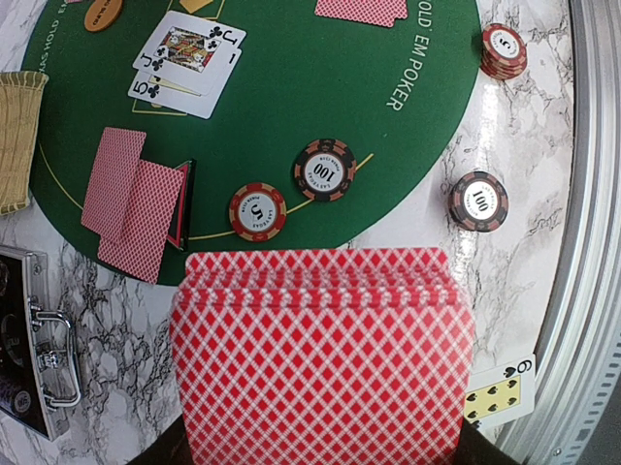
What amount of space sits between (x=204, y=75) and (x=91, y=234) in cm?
16.6

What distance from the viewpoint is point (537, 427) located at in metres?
0.227

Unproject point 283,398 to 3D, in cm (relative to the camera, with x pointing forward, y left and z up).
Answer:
(6.1, 0.7, -3.2)

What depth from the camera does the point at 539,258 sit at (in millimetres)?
220

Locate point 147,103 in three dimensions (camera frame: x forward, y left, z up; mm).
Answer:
(231, 139, 113)

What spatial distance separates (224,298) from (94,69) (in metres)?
0.310

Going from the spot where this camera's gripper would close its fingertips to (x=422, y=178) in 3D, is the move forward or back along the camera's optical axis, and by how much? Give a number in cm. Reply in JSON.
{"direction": "forward", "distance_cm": 12.8}

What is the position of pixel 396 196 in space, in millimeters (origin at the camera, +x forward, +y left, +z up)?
(223, -56, 30)

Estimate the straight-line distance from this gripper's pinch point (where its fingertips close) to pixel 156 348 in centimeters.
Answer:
20.5

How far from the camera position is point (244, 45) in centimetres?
22.3

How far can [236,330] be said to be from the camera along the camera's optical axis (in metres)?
0.060

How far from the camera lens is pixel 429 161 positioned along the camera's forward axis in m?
0.220

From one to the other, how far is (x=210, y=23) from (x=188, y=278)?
0.253 m

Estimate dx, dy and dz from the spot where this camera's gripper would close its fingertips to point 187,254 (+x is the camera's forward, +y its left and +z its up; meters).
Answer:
(0.141, 0.098, 0.042)

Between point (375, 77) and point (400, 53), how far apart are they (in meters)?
0.030

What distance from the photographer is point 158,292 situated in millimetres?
240

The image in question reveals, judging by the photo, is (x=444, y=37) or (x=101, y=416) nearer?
(x=444, y=37)

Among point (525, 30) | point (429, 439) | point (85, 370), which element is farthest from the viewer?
point (85, 370)

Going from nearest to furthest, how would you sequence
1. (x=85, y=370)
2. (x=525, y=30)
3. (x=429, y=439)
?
(x=429, y=439), (x=525, y=30), (x=85, y=370)

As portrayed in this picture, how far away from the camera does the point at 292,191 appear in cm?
22.7

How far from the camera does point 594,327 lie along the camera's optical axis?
219mm

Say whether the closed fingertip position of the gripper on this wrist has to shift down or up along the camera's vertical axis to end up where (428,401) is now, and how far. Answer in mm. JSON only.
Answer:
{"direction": "up", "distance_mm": 20}

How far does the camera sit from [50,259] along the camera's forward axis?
0.809 feet

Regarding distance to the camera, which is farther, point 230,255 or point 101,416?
point 101,416

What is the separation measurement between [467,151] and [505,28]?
112mm

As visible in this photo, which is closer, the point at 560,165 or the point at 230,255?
the point at 230,255

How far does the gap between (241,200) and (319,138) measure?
70 millimetres
